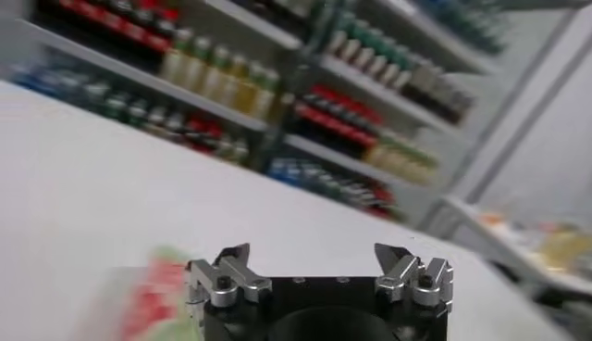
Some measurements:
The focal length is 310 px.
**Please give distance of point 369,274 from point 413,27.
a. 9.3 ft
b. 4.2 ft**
b.

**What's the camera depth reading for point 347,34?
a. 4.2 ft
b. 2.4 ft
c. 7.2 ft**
a.

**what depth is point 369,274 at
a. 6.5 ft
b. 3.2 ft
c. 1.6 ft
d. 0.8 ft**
c.

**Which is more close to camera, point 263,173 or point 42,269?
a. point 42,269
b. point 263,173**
a.

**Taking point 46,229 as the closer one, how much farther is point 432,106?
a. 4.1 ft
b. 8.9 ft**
a.

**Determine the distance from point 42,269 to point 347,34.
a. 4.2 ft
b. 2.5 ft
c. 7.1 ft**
a.

